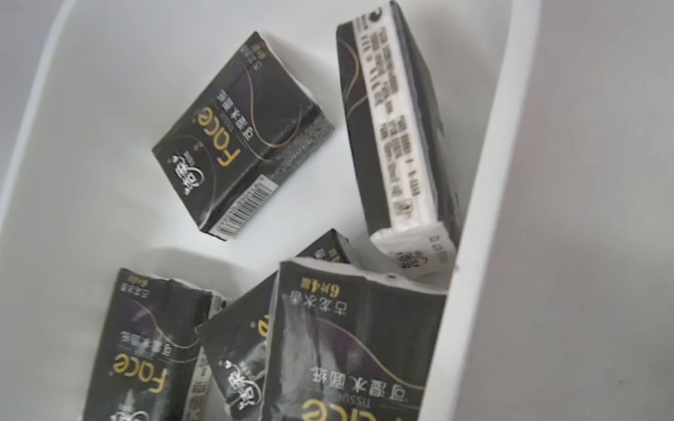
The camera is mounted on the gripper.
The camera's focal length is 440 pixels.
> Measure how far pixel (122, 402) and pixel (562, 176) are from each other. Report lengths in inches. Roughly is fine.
It's about 6 inches.
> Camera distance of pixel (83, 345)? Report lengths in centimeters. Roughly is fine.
Pixel (83, 345) sits about 16 centimeters away.
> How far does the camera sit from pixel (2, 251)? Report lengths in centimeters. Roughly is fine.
It's 14 centimeters away.
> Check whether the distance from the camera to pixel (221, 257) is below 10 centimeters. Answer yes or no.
No
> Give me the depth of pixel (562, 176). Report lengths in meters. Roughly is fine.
Pixel (562, 176) sits about 0.15 meters away.
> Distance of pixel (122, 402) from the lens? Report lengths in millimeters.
Looks like 140 millimeters.
